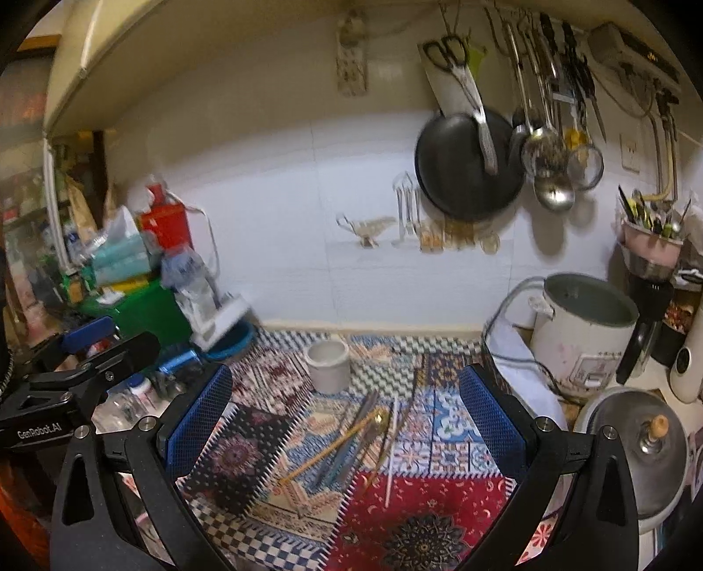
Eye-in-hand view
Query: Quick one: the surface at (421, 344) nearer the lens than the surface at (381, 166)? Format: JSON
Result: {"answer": false}
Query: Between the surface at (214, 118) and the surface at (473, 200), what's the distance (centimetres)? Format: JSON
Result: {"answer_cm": 65.4}
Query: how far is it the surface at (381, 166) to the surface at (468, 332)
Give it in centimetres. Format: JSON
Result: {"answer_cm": 44.6}
